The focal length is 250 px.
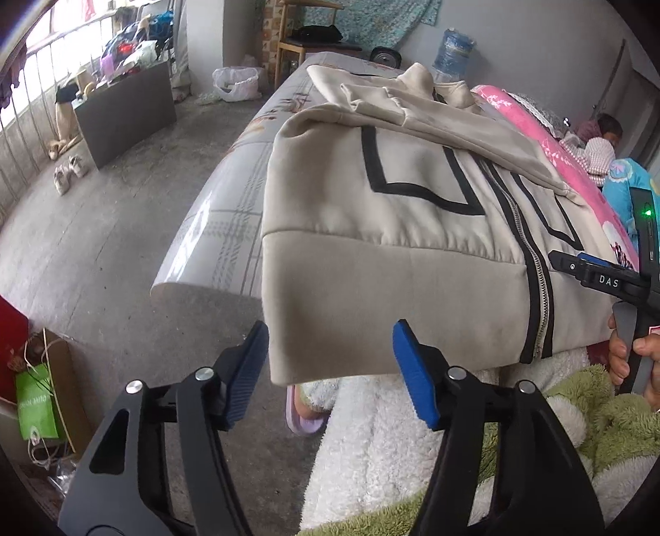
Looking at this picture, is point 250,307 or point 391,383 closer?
point 391,383

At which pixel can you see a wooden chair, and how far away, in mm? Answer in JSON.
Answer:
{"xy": [301, 48], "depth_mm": 976}

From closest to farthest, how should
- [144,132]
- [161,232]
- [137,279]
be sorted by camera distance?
[137,279], [161,232], [144,132]

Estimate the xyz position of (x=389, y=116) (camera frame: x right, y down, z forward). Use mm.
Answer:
(70, -180, 267)

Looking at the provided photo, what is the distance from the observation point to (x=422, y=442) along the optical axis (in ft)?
0.47

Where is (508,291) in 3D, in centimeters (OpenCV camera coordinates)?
(14.5, 2.3, 17.0)

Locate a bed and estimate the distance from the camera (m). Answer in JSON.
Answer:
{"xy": [231, 198], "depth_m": 0.182}

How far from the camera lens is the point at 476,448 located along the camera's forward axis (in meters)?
0.04

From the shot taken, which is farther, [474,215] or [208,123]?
[208,123]

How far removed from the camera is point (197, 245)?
156 millimetres

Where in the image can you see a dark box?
(123, 111)

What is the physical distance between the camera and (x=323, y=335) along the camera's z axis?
0.456 ft

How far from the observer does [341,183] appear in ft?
0.64

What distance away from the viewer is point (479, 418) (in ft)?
0.17

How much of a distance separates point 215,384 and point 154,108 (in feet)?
5.00

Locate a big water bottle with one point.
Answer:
[456,49]

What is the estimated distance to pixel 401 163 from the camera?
0.753 ft

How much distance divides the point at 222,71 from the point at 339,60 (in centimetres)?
111.9

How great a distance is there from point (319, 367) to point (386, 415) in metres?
0.08

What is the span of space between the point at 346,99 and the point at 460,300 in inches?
10.91

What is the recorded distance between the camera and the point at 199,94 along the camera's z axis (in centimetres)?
132.8

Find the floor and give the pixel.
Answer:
[103, 215]
